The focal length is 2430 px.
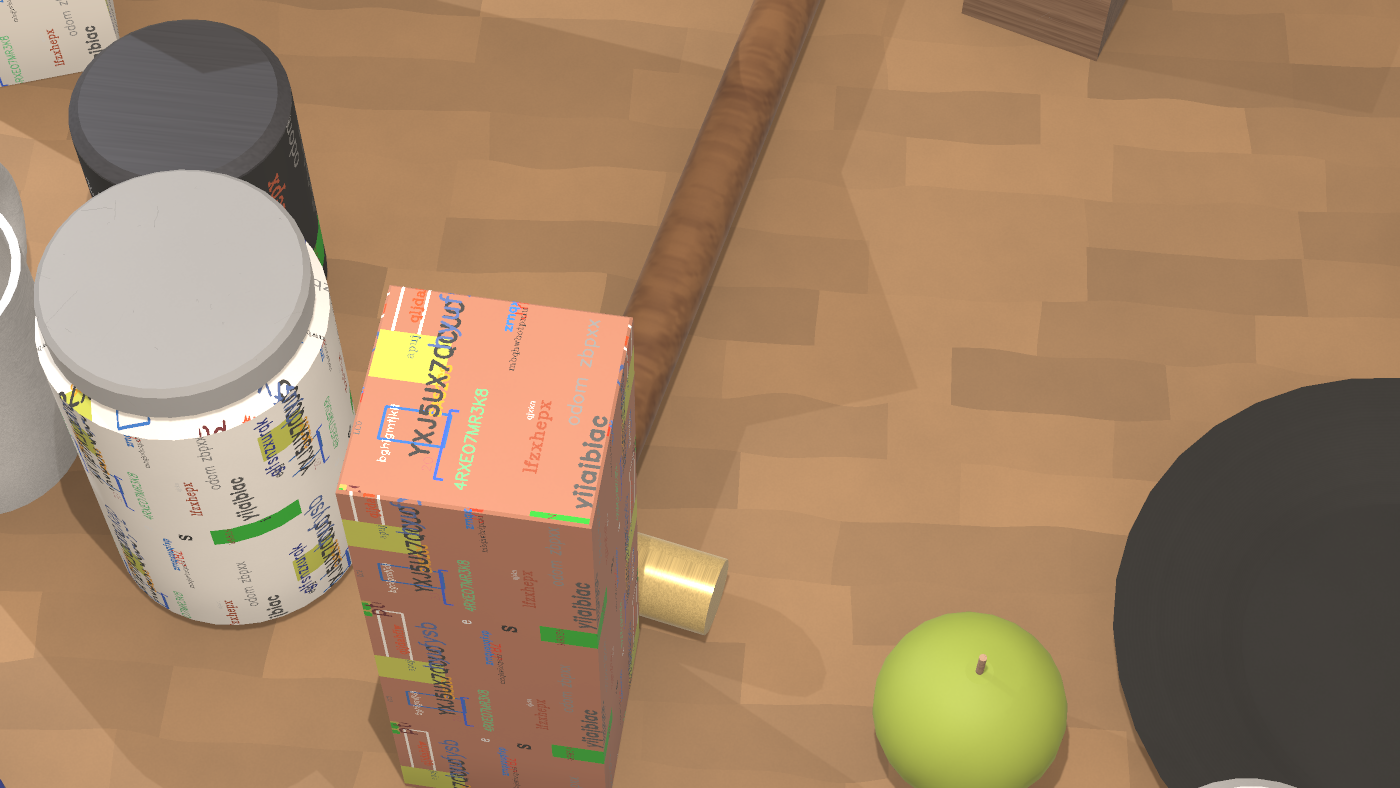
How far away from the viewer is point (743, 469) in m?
0.86

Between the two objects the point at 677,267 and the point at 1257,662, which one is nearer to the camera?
the point at 1257,662

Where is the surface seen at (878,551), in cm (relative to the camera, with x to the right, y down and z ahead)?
(6.2, 5.5, 84.8)

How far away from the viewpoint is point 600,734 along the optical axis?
739 millimetres

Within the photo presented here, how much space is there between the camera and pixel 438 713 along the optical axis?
744 mm

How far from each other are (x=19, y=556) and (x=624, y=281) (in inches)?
9.38

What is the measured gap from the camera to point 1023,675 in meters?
0.76

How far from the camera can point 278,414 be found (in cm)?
72.9

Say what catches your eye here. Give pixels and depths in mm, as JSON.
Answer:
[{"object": "jar", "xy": [201, 391], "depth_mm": 704}]

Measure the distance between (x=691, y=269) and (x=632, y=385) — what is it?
203mm

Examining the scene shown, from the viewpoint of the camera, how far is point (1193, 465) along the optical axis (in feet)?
2.79

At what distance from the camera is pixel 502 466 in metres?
0.63

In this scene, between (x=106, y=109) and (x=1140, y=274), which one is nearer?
(x=106, y=109)

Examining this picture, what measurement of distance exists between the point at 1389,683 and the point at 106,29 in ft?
1.74

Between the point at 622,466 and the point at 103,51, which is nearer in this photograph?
the point at 622,466

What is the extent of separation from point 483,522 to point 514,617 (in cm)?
5.5

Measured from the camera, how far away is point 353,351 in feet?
2.91

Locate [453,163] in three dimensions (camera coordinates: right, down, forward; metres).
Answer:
(-0.095, -0.088, 0.932)
